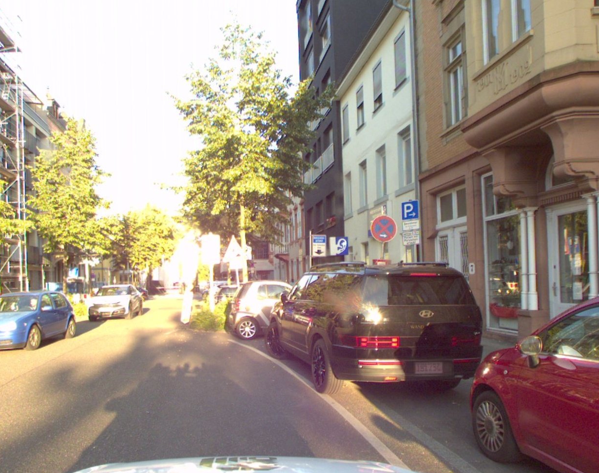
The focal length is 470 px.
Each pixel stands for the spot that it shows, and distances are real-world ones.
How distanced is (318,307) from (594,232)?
15.8 feet

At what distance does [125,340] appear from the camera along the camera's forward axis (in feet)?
39.1

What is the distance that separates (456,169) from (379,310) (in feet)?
28.5

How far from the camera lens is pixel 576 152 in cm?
823

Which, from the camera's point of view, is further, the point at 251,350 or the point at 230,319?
the point at 230,319

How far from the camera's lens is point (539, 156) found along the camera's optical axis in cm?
991

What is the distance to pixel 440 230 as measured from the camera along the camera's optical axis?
48.3 feet

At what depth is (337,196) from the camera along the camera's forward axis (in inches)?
949

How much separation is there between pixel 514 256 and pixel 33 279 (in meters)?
32.8

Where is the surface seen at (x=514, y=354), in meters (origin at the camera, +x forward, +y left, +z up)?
(4.03, -1.68, -0.95)

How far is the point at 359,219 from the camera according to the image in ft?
69.9

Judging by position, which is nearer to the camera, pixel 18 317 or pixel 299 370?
pixel 299 370

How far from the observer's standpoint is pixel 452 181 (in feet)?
44.5

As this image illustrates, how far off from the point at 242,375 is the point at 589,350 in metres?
4.68

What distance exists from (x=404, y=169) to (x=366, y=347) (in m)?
12.2

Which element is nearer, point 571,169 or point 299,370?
point 299,370

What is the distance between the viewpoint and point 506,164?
986 centimetres

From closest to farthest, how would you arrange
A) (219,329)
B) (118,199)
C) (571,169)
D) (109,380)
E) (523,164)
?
(109,380), (571,169), (523,164), (219,329), (118,199)

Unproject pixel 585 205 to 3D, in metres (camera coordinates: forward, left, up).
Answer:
(9.09, -4.82, 0.48)

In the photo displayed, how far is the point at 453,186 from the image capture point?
45.1 ft

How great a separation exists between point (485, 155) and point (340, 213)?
13613 mm

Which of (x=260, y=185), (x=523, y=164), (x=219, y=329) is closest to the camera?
(x=523, y=164)

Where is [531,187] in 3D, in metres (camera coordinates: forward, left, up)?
(9.89, -4.31, 0.86)
